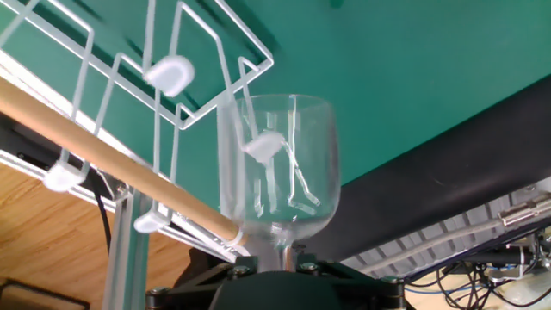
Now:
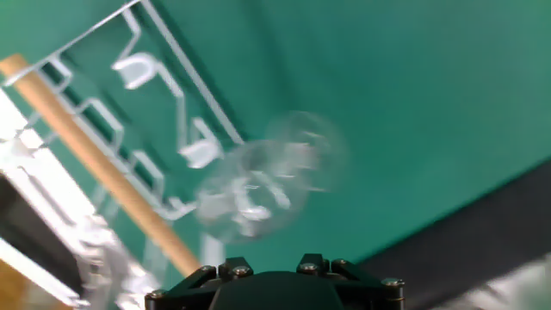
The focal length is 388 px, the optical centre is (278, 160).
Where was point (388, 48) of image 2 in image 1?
out of view
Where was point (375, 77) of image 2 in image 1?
out of view
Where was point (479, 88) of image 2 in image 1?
out of view
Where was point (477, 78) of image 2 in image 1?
out of view
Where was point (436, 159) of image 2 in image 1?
out of view
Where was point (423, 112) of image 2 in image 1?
out of view
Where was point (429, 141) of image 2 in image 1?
out of view
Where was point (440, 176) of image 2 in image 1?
out of view
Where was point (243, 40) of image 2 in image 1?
out of view
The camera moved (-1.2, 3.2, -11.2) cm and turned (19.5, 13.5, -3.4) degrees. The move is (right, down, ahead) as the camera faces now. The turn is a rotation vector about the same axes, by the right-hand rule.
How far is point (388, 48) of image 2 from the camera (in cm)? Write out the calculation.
In image 1: out of view, so can't triangulate
Depth ≈ 35.8 cm
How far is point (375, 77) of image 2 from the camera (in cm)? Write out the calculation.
In image 1: out of view, so can't triangulate
Depth ≈ 37.0 cm
